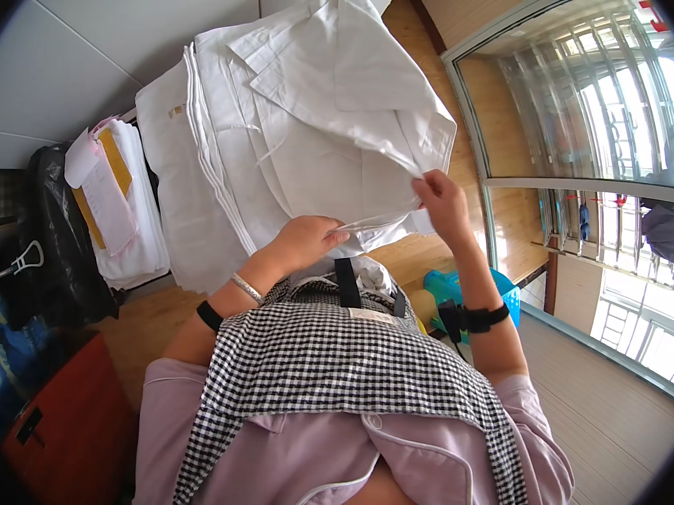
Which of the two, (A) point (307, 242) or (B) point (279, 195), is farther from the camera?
(B) point (279, 195)

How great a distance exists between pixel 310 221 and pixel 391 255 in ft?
3.671

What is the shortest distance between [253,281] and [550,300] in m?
2.671

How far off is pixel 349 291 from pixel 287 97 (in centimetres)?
37.6

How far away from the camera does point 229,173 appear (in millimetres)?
439

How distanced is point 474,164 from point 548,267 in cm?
132.5

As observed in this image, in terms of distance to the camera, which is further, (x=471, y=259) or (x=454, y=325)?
(x=454, y=325)

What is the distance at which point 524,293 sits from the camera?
175.2 cm

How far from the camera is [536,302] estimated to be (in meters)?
1.774

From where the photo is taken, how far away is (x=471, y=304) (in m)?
0.338

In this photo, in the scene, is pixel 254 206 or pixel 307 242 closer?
pixel 307 242

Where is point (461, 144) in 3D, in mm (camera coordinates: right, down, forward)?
(793, -678, 1392)

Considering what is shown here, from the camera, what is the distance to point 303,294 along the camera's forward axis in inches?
18.09

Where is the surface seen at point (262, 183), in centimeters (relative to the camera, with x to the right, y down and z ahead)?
(-13.7, -12.7, 44.9)

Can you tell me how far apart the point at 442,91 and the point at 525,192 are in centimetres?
109.0

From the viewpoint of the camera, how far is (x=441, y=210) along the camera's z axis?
0.337 meters

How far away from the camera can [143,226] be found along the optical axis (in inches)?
16.13

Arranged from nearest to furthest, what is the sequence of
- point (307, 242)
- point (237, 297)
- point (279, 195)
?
point (237, 297)
point (307, 242)
point (279, 195)

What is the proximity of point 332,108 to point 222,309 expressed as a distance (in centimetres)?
40.2

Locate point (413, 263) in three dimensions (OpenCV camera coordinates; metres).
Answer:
(0.453, 0.065, 1.481)

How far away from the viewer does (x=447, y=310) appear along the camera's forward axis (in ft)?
1.240

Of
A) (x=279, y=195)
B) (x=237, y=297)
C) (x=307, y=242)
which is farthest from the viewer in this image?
(x=279, y=195)

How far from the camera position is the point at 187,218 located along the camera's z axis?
493 mm
